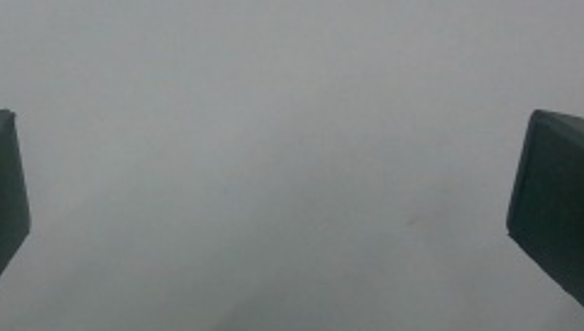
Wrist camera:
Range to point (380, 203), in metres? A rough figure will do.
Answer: 0.15 m.
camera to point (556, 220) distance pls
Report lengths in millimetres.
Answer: 90 mm.
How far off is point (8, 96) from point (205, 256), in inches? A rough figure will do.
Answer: 4 in.
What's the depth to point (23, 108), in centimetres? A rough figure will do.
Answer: 17 cm.
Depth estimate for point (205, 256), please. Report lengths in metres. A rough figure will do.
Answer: 0.14 m.
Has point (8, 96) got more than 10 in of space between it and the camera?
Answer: No.
